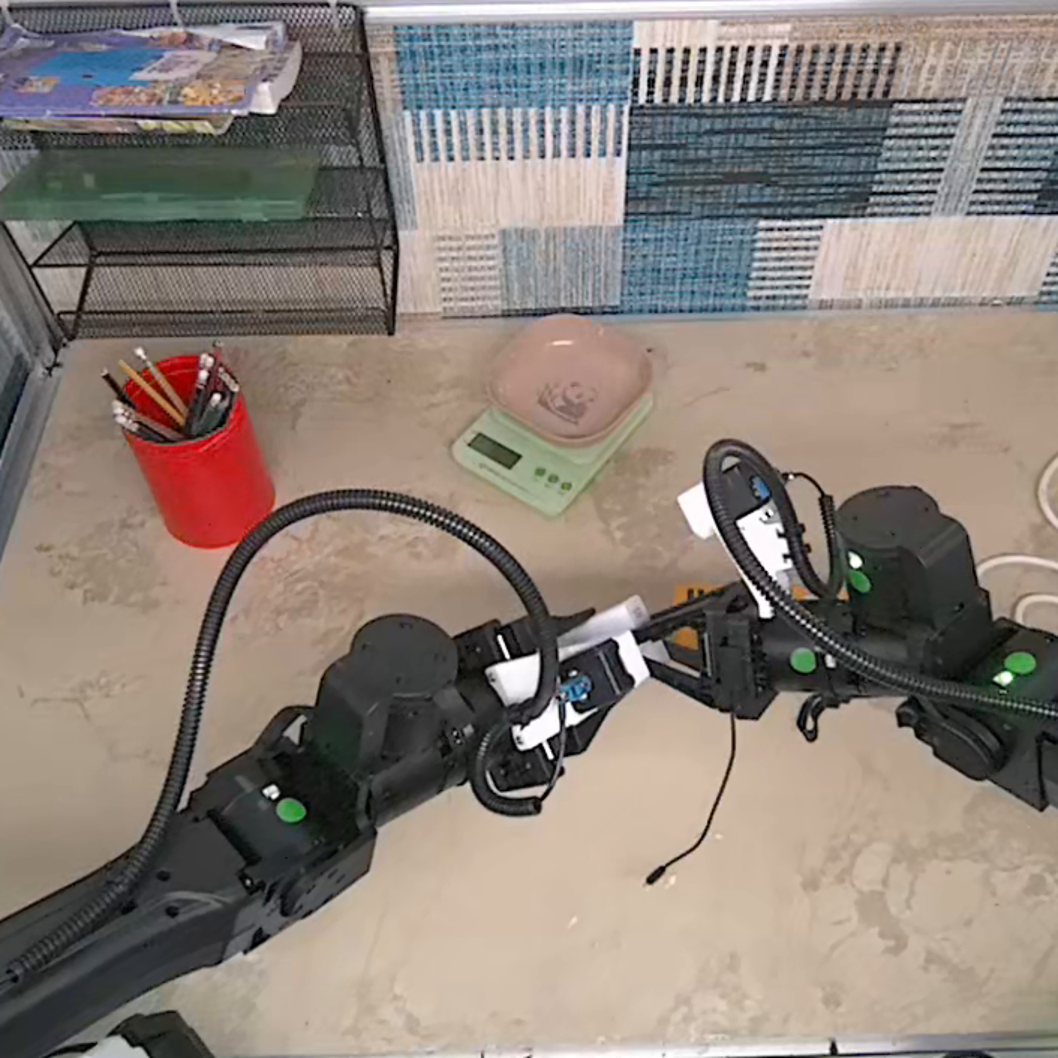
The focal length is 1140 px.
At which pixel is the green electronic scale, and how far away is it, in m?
(547, 478), 1.079 m
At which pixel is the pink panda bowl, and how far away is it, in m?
(568, 378), 1.124 m
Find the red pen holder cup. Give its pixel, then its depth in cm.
(188, 426), 100.2 cm
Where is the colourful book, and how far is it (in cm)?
(149, 80), 83.0 cm
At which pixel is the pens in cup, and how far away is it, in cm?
(165, 396), 99.7 cm
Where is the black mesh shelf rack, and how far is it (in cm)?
(206, 167), 104.9 cm
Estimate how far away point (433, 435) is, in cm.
114.4
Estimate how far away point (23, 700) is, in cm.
96.4
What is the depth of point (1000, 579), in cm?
102.1
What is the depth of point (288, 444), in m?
1.142
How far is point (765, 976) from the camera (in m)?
0.818
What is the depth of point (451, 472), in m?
1.093
